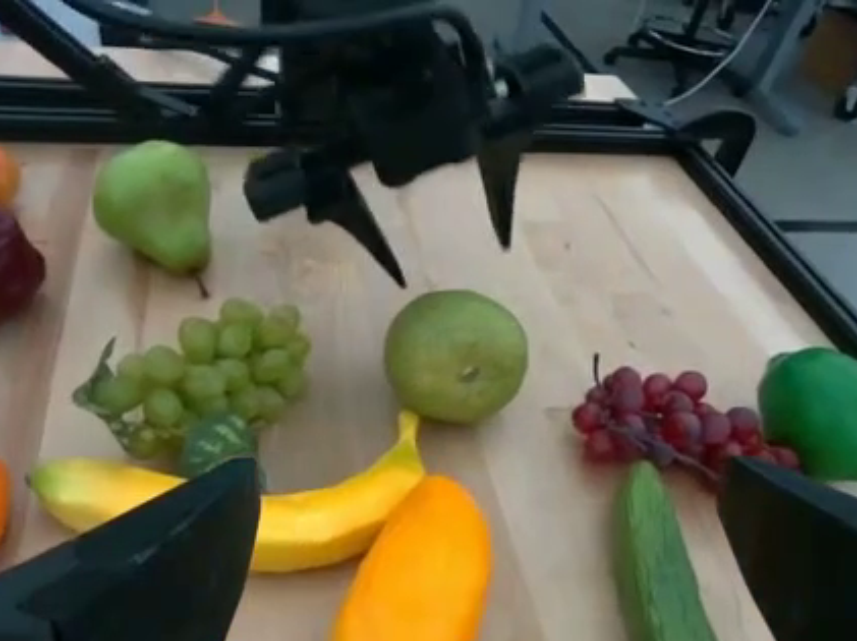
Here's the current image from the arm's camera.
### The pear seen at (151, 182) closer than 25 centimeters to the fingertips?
no

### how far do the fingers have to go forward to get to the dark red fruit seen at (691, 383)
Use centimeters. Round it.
25 centimeters

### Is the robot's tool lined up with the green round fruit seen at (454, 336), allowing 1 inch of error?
no

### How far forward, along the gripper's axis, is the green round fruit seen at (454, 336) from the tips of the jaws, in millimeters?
234 millimeters

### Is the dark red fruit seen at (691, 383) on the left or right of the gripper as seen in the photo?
right

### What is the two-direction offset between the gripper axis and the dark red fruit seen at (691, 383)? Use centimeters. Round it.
right 14 centimeters and down 8 centimeters

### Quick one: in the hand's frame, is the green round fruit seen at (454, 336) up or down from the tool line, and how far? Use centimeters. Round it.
down 5 centimeters

